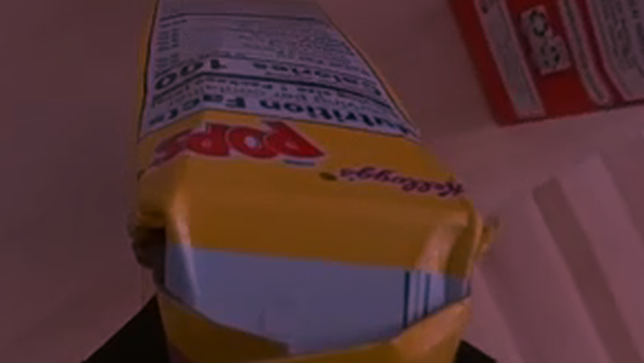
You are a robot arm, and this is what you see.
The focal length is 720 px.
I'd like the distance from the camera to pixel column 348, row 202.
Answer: Depth: 6.6 cm.
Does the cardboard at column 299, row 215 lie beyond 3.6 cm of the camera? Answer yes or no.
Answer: Yes.
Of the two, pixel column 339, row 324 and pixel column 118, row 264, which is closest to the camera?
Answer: That would be pixel column 339, row 324.
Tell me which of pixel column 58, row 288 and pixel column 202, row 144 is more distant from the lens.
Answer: It's pixel column 58, row 288.
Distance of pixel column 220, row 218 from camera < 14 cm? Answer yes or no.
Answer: Yes.
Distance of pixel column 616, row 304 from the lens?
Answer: I'd say 40.8 cm.
